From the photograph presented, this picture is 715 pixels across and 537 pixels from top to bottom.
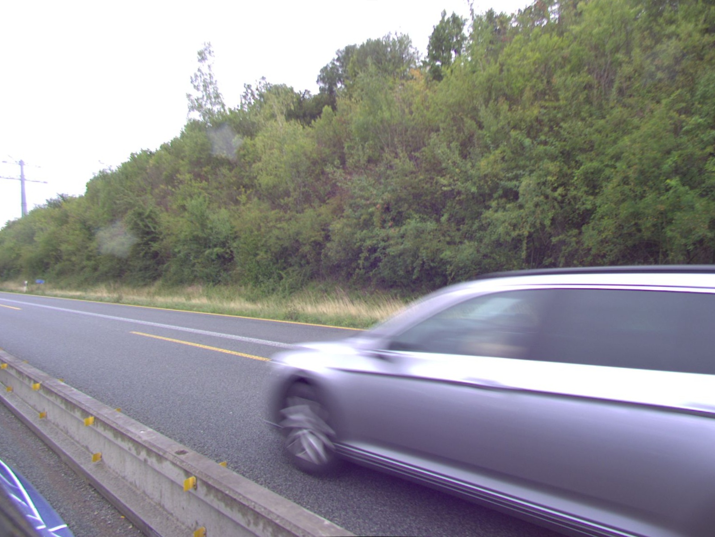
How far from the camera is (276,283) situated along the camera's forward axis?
19.5 metres

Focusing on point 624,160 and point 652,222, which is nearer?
point 652,222

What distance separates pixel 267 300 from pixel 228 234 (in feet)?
23.0

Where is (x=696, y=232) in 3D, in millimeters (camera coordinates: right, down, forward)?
(7196, -743, 9191)

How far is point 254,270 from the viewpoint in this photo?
2077 centimetres

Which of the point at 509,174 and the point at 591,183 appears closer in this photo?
the point at 591,183

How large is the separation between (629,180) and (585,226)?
1.44 m

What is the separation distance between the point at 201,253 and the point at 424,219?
14109 mm

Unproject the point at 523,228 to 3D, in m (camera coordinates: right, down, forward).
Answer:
(4.56, -1.08, 12.05)

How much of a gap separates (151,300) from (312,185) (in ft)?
35.9

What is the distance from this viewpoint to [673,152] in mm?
10118

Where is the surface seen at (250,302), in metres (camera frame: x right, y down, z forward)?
(-4.50, 1.39, 19.08)

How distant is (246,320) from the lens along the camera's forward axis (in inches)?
559

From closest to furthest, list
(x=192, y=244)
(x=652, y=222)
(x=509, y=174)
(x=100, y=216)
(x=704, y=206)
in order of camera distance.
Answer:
(x=704, y=206)
(x=652, y=222)
(x=509, y=174)
(x=192, y=244)
(x=100, y=216)

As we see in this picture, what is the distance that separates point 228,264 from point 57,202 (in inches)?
2473

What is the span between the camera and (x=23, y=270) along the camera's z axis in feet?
185

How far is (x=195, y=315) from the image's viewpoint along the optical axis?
1636 centimetres

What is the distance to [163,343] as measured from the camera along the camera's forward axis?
32.7 ft

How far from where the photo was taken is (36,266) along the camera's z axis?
48044 millimetres

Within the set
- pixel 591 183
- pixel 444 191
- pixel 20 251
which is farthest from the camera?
pixel 20 251

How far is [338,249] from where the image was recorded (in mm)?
16320

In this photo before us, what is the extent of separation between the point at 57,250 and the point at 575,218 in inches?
1751

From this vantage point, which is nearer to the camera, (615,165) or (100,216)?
(615,165)
